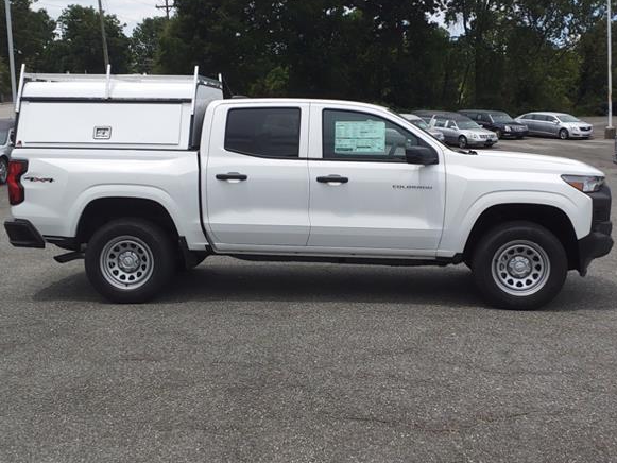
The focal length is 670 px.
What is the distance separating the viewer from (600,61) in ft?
233

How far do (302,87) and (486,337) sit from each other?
164ft

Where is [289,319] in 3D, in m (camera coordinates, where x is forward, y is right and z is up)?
(6.01, -0.17, -0.79)

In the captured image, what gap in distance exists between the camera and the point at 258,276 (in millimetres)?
7765

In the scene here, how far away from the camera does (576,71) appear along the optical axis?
68.6m

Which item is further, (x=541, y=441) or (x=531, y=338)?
(x=531, y=338)

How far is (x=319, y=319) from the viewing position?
5981 millimetres

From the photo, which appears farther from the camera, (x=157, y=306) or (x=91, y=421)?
(x=157, y=306)

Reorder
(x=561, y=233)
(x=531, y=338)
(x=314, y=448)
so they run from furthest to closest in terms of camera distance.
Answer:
(x=561, y=233) > (x=531, y=338) > (x=314, y=448)

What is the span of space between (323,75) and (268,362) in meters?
49.9

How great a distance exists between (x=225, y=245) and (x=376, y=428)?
2.99 metres

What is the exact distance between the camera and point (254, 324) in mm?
5873

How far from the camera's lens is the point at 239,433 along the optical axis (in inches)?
153

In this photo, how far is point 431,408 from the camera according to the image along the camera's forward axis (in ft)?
13.6

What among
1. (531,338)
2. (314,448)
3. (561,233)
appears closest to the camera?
(314,448)

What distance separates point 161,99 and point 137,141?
477 millimetres

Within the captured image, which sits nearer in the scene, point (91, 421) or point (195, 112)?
point (91, 421)

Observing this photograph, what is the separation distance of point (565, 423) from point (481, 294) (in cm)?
245

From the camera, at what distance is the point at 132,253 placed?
6609 millimetres

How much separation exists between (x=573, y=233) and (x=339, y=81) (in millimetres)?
48670

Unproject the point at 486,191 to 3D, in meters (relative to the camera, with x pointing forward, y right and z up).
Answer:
(6.07, 1.62, 0.36)

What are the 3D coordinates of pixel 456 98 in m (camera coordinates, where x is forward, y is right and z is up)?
(62.35, 13.82, 12.48)

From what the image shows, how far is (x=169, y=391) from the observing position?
450cm
